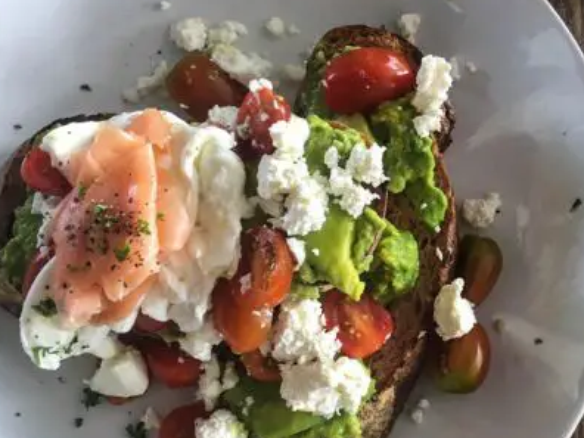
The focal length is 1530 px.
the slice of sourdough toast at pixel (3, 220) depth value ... 0.555 m
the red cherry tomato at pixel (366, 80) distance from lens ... 0.553 m
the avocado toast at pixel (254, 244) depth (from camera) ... 0.523 m
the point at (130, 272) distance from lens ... 0.512 m
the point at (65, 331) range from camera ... 0.525 m
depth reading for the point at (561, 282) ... 0.568 m
